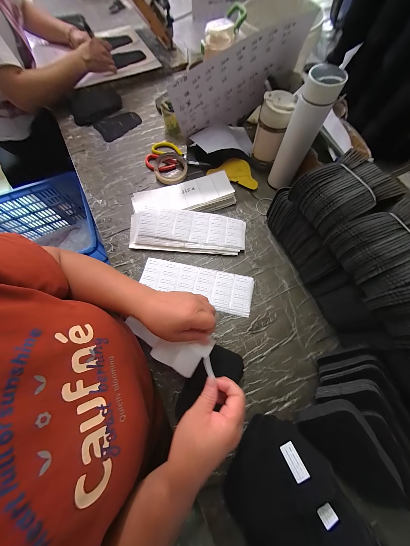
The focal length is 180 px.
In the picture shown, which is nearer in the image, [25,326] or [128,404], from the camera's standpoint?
[25,326]

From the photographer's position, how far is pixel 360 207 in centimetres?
28.4

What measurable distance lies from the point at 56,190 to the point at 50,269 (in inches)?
29.34

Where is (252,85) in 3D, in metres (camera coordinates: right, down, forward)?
(0.118, -0.467, 0.453)

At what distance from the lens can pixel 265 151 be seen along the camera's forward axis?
483 millimetres

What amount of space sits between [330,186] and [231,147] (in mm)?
297

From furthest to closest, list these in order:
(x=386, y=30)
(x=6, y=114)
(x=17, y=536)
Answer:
(x=6, y=114) > (x=386, y=30) > (x=17, y=536)

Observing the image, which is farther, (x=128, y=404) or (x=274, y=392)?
(x=274, y=392)

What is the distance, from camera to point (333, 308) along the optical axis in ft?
1.173

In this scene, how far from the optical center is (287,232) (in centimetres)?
41.9

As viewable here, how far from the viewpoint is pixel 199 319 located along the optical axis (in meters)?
0.264

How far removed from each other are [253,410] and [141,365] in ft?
0.717

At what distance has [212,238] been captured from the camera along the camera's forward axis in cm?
44.5

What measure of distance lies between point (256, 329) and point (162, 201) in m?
0.380

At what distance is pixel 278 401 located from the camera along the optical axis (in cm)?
33.9

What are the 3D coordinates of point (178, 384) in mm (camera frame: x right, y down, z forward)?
(-51, 213, 347)

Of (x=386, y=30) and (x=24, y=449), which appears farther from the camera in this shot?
(x=386, y=30)

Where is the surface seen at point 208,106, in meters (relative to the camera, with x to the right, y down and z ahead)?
(0.010, -0.427, 0.465)

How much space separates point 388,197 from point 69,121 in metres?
0.883

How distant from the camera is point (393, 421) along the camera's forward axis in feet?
0.862

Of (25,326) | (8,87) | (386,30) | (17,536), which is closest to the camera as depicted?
(17,536)

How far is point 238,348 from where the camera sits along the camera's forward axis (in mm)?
373

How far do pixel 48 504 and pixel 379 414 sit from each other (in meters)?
0.404
